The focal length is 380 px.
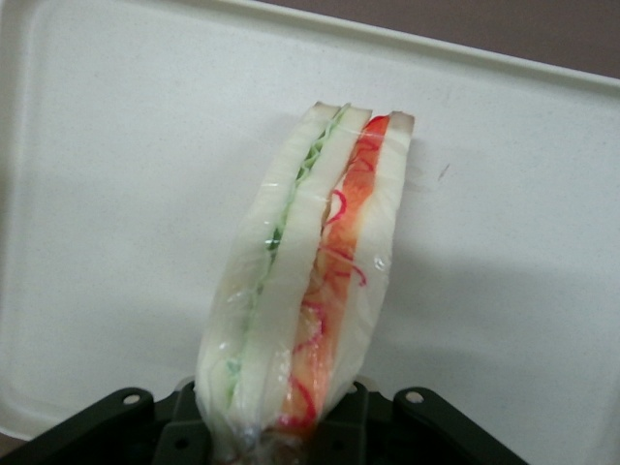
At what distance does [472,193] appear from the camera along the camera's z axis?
0.647 ft

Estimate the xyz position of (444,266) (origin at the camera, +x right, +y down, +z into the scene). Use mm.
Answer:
(71, 16, 203)

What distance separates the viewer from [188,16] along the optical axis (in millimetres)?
194

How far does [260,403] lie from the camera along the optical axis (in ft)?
0.322

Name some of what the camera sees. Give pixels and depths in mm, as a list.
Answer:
- sandwich (310, 291): 113 mm
- tray (116, 174): 209 mm

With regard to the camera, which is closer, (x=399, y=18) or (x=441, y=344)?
(x=399, y=18)

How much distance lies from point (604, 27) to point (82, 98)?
26.9 cm

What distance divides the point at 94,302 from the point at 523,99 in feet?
0.859

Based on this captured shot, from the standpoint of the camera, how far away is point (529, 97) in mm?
189

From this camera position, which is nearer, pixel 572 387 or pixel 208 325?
pixel 208 325

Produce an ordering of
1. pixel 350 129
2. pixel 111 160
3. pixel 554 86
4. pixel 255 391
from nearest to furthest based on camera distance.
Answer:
pixel 255 391 → pixel 350 129 → pixel 554 86 → pixel 111 160

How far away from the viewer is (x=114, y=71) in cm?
20.1

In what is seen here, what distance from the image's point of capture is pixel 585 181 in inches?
7.57

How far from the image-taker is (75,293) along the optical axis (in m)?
0.221

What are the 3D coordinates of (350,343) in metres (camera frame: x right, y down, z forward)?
(0.011, 0.031, 0.109)

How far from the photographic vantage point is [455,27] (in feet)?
0.615

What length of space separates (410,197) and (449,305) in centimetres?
6.4

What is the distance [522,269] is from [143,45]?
0.235 metres
